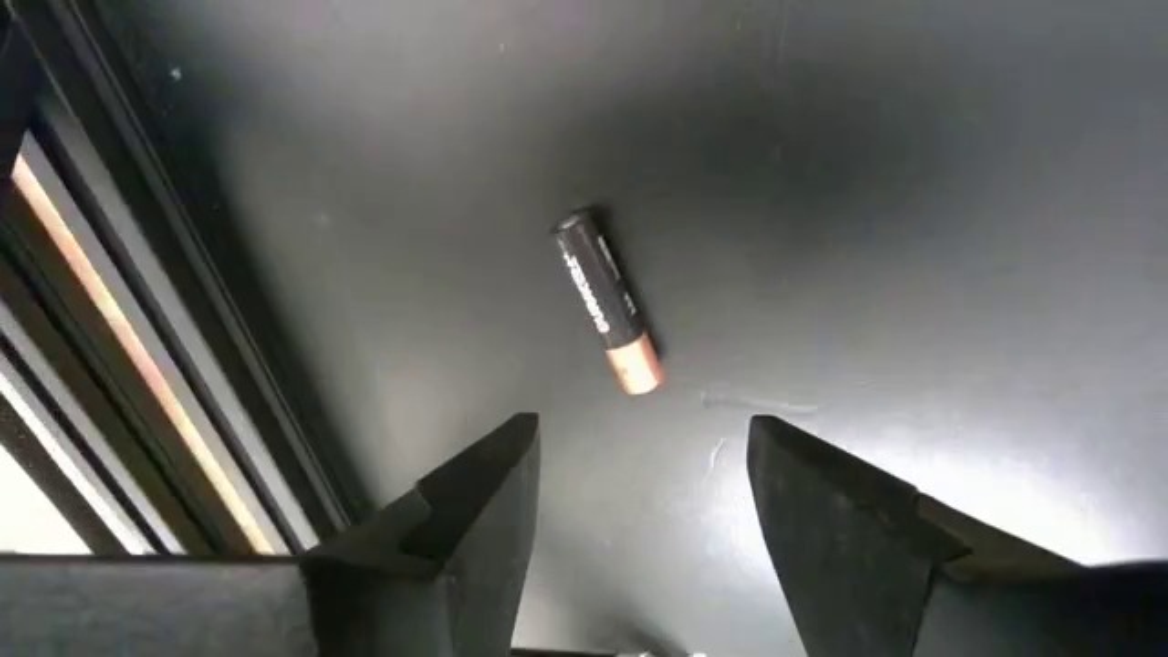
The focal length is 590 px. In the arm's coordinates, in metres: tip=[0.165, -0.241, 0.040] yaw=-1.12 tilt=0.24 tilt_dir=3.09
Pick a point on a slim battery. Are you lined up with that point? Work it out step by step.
Slim battery: at (586, 254)
Where the gripper would land: (651, 313)
Gap right in the image ≈ -0.016 m
Gap up in the image ≈ 0.018 m
Image right, in the arm's axes = (cos(yaw), sin(yaw)) = (cos(-1.12), sin(-1.12)) = (0.436, -0.900)
Image up, in the arm's axes = (-sin(yaw), cos(yaw)) = (0.900, 0.436)
Move = gap right × image right + gap up × image up = -0.016 × (0.436, -0.900) + 0.018 × (0.900, 0.436) = (0.009, 0.022) m
New position = tip + move = (0.165, -0.241) + (0.009, 0.022) = (0.174, -0.219) m
Length of the move = √(0.009² + 0.022²) = 0.024 m
Lined up (within 0.02 m)? 0.024 ≥ 0.02, so no
